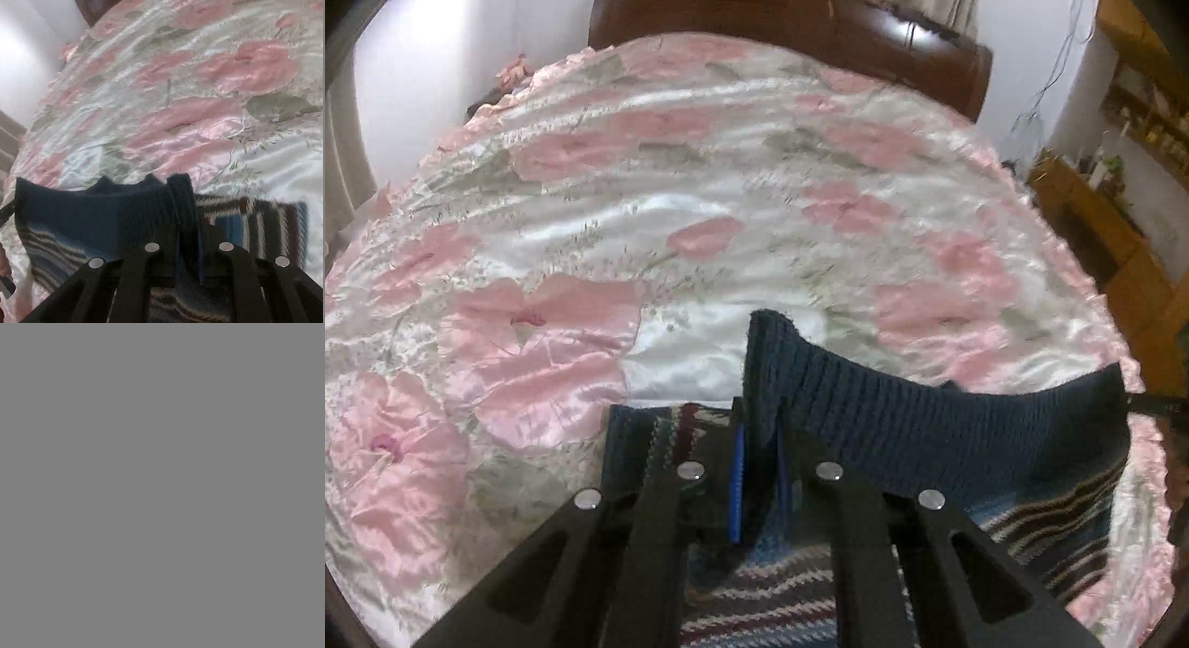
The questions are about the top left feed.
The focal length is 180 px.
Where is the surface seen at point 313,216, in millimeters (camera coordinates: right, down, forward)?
(166, 62, 143)

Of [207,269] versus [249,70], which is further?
[249,70]

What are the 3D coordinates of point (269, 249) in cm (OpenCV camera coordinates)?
(10.5, 8.9, 14.4)

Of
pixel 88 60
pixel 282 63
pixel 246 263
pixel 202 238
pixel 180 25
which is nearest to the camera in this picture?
pixel 246 263

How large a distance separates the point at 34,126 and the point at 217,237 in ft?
3.227

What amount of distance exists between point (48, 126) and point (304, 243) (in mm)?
840

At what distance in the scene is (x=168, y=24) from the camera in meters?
0.546

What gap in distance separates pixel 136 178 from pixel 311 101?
318 mm

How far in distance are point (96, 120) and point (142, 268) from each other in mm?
470

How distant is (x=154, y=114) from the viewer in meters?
0.365

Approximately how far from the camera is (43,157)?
0.554 metres

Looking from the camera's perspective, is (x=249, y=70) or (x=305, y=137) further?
(x=249, y=70)

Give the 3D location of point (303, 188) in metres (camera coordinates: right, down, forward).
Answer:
(0.162, 0.031, 0.163)

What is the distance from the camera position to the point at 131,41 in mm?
618

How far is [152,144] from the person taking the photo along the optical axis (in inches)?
12.83

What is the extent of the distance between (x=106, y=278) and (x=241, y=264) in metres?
0.055

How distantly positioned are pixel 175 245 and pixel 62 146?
534 mm

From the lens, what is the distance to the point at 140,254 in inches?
2.77

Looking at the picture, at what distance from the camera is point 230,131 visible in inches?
10.05

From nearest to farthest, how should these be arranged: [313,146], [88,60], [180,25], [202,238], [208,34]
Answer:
[202,238] → [313,146] → [208,34] → [180,25] → [88,60]

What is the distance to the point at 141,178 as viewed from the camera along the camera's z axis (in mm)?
314

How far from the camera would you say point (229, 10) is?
0.416 meters

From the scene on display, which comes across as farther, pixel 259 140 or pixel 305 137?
pixel 259 140
